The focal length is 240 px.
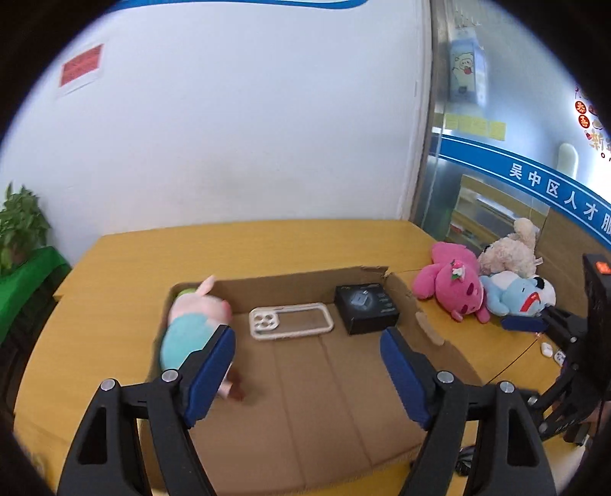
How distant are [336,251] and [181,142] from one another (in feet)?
2.122

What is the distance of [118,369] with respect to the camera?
0.288m

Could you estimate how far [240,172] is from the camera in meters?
0.765

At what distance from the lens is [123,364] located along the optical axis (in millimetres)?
300

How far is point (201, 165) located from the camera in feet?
2.324

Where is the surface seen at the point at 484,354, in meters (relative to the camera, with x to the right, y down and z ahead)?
(0.395, 0.202, 0.383)

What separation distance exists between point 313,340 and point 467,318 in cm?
40.2

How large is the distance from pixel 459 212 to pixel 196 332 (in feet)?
3.306

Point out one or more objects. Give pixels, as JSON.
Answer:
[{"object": "red notice", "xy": [81, 69]}]

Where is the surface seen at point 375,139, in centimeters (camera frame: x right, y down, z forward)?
(27.1, -49.7, 81.6)

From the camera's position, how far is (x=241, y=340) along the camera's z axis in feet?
1.290

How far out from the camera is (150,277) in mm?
524

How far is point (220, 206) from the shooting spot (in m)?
0.812

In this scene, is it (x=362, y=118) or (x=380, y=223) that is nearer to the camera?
(x=362, y=118)

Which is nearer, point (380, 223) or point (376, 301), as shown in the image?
point (376, 301)

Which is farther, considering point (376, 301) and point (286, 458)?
point (376, 301)

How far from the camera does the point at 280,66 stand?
586mm

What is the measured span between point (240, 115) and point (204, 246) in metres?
0.457
